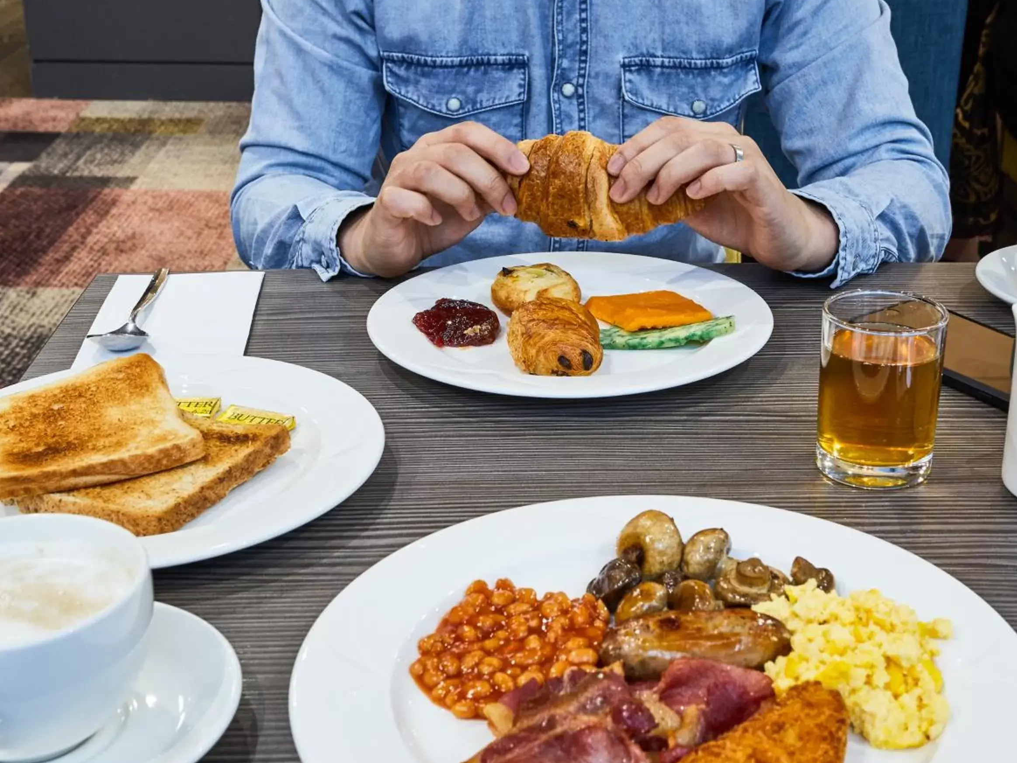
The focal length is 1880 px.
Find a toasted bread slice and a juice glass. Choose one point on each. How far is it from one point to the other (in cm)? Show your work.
Toasted bread slice: pixel (173, 484), depth ~ 91.8 cm
Juice glass: pixel (879, 388), depth ~ 92.8 cm
Gap in the image plane ~ 34.8 cm
Depth gap = 92.8 - 91.8 = 1.0 cm
Distance = sqrt(gap in the image plane**2 + depth gap**2) = sqrt(34.8**2 + 1.0**2) = 34.8 cm
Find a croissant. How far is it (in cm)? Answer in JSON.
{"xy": [585, 192], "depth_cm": 113.8}
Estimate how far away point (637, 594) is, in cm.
83.5
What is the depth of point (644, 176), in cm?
112.7
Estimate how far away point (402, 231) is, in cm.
117.7
